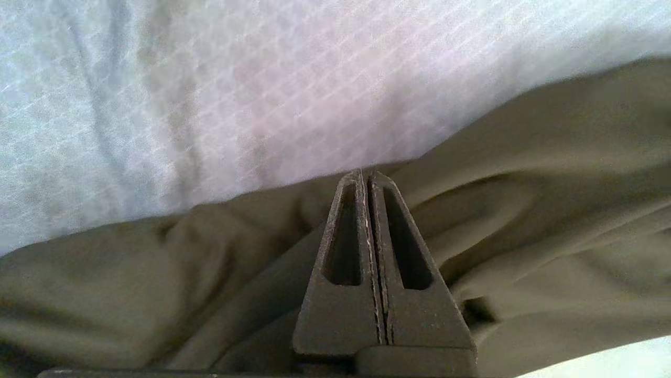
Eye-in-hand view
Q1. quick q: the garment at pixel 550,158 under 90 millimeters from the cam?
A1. no

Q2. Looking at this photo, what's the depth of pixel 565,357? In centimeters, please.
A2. 21.7 centimeters

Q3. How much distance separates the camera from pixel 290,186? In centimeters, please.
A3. 15.7 centimeters

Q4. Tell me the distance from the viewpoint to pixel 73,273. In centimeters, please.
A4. 12.4 centimeters

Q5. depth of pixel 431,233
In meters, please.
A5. 0.170 meters

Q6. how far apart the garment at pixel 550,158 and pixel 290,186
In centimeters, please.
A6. 13.4 centimeters

